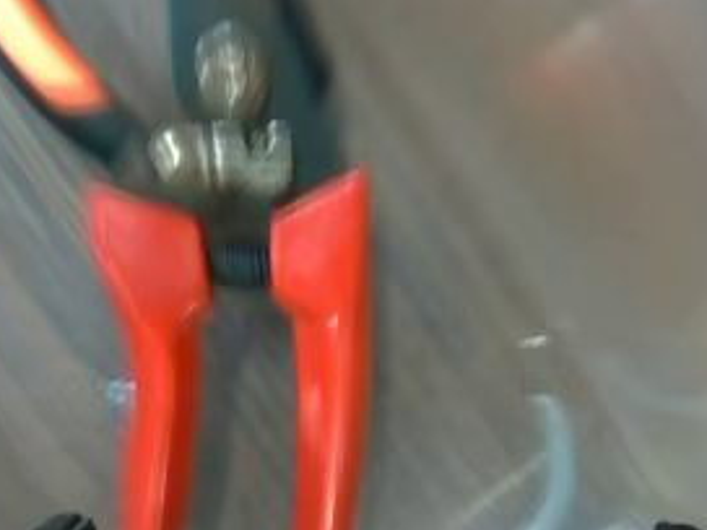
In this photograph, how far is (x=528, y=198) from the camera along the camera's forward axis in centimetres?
18.3

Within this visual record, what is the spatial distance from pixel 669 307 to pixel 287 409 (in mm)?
88

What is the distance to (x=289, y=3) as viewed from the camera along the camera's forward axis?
0.176 m

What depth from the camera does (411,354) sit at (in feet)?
0.600

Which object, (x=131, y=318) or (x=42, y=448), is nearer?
(x=131, y=318)

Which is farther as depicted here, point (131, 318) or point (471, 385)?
point (471, 385)

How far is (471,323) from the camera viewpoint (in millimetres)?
184

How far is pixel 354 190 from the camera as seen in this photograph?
6.05 inches

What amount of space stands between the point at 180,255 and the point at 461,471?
80 millimetres

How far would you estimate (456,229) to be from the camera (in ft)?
0.598

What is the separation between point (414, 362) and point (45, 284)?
79 mm

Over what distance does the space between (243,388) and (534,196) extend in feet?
0.247

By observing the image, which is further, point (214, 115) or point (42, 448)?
point (42, 448)

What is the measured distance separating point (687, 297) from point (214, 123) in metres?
0.111

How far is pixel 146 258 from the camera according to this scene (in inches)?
5.96

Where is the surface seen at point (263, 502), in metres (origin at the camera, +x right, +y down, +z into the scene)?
(-0.019, 0.051, 0.182)

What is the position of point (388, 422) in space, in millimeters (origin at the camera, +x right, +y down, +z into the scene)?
(8, 34, 183)

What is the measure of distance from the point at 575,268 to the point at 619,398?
1.22 inches

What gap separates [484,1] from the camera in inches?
7.09

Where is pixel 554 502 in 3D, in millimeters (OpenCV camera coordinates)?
(45, 53, 188)

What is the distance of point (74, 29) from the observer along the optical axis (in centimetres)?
17.4
